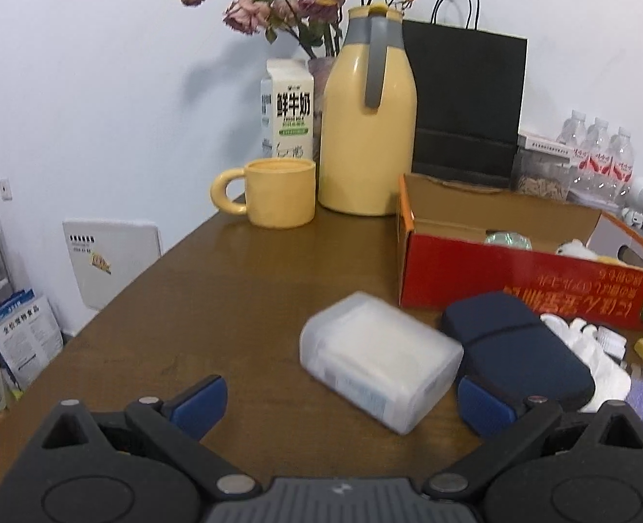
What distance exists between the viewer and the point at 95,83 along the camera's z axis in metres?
0.764

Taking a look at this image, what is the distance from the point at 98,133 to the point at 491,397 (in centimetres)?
106.9

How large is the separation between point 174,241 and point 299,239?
1.989ft

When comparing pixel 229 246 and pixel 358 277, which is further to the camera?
pixel 229 246

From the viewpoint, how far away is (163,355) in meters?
0.245

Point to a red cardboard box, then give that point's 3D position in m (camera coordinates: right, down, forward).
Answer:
(531, 275), at (0.174, 0.009, 0.266)

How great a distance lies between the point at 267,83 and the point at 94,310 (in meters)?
1.030

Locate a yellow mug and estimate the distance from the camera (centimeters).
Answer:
[278,192], 44.7 centimeters

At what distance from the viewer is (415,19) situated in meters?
0.586

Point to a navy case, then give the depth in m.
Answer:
[511, 348], 0.198 m

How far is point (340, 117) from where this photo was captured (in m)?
0.470

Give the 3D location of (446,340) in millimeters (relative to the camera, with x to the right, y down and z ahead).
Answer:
(75, 47, 206)

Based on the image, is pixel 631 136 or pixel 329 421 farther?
pixel 631 136

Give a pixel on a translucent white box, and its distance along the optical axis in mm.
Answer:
(380, 353), 196 mm

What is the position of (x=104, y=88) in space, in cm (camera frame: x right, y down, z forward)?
(-58.4, -47.2, 76.8)

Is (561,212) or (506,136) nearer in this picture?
(561,212)

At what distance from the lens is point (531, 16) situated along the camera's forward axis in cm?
52.1

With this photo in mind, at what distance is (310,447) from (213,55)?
79.8 cm

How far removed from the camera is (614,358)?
0.216m

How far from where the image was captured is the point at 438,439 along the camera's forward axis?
183mm

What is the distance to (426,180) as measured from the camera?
1.533 feet
